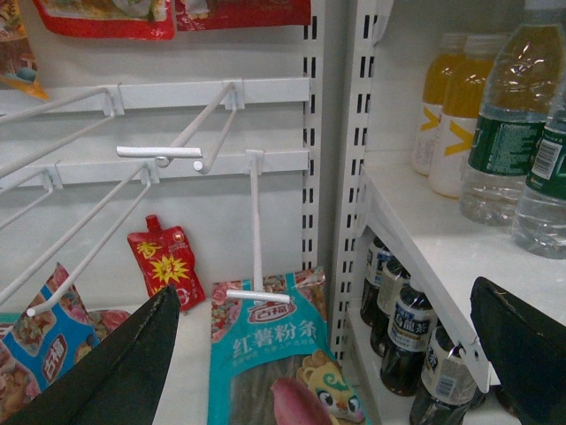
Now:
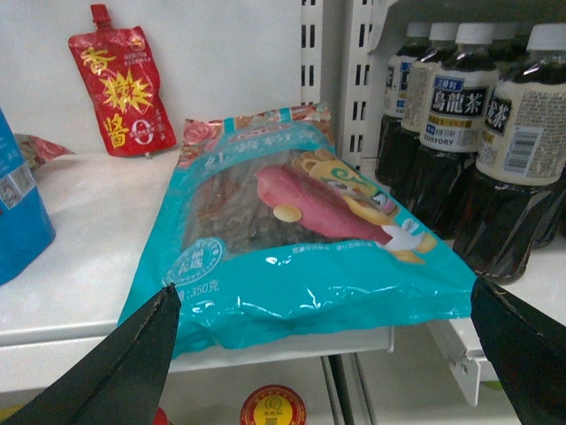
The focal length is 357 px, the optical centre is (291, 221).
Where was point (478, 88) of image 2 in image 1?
[424, 320]
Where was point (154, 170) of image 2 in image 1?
[192, 332]
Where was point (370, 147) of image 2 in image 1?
[357, 289]
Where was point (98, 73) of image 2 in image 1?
[149, 258]
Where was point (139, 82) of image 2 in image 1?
[179, 261]
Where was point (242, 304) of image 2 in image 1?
out of view
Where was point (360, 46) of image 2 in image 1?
[348, 227]
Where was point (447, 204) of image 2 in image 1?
[407, 378]
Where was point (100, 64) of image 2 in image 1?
[150, 251]
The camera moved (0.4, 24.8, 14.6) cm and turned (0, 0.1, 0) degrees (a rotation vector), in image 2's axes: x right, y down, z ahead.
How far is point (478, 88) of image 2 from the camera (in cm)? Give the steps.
Same point in image 1: (424, 320)
Lens distortion: small
Corrected for the turn = (424, 320) rotated by (0, -0.1, 0) degrees = (423, 320)
Parallax in y = 320 - 88 = 232 px
Pixels from centre = 320 - 221 = 99 px
Depth = (focal length * move down - pixels from centre * move ahead) / parallax = (357 * 24.8 - 99 * 14.6) / 232 = (8853.6 - 1445.4) / 232 = 7408.2 / 232 = 31.9 cm
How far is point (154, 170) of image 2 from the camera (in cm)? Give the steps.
Same point in image 1: (192, 332)
Lens distortion: small
Corrected for the turn = (192, 332) rotated by (0, -0.1, 0) degrees = (191, 332)
Parallax in y = 332 - 170 = 162 px
Pixels from centre = 332 - 221 = 111 px
Depth = (focal length * move down - pixels from centre * move ahead) / parallax = (357 * 24.8 - 111 * 14.6) / 162 = (8853.6 - 1620.6) / 162 = 7233 / 162 = 44.6 cm
